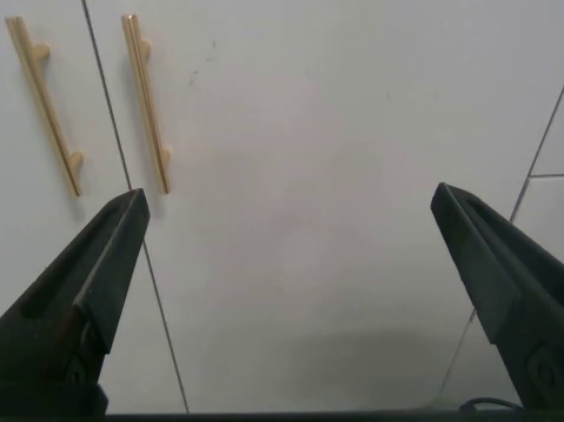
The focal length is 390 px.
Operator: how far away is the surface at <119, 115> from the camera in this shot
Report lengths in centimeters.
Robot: Roughly 30.6 cm
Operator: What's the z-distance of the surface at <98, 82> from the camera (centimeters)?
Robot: Roughly 28.9 cm
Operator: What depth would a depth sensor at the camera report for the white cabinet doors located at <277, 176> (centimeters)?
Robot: Roughly 35.5 cm
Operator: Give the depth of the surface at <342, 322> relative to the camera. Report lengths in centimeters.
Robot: Roughly 49.3 cm
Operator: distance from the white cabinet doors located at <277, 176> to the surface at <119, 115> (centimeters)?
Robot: Roughly 14.4 cm
